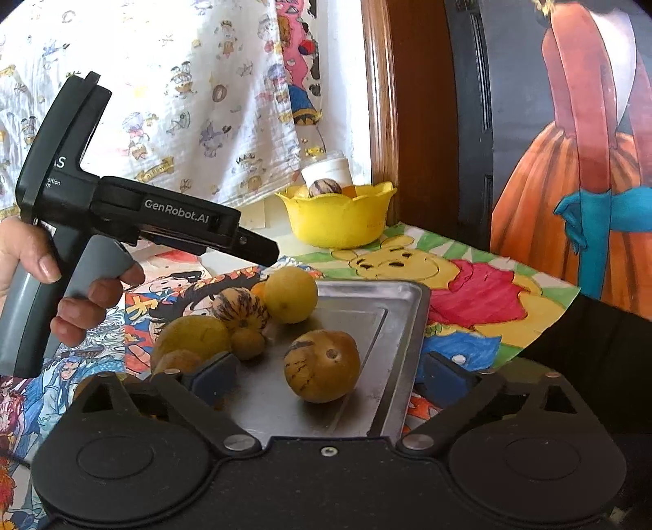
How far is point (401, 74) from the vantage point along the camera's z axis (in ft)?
1.678

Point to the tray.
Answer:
(407, 326)

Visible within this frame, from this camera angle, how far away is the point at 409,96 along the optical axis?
54.0cm

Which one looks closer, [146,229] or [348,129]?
[146,229]

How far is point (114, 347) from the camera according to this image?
263 mm

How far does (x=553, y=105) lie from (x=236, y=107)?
0.643m

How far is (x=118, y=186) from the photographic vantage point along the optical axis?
0.407 ft

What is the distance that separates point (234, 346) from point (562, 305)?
1.196 ft

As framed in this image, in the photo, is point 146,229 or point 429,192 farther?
point 429,192

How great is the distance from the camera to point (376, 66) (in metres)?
0.509

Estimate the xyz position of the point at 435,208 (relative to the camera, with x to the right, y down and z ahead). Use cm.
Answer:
(25.0, -17.3, 67.7)

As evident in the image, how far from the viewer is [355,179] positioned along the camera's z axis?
69.5 centimetres

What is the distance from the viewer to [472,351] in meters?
0.212

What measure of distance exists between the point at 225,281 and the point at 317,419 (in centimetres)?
29.2

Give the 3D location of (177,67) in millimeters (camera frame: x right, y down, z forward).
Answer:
(-258, -364, 375)

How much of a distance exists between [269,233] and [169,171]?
25.0 cm

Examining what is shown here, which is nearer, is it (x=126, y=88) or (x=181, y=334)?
(x=181, y=334)

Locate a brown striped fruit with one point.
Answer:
(321, 365)

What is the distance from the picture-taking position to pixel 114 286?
0.521 feet
